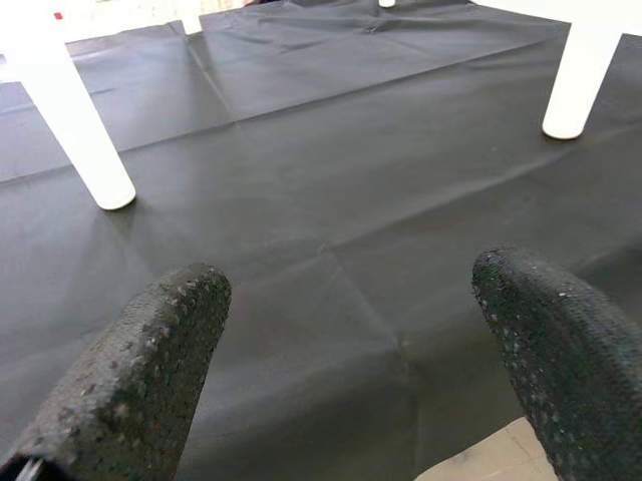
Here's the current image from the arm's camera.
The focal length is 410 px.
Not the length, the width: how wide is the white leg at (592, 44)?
2.7 cm
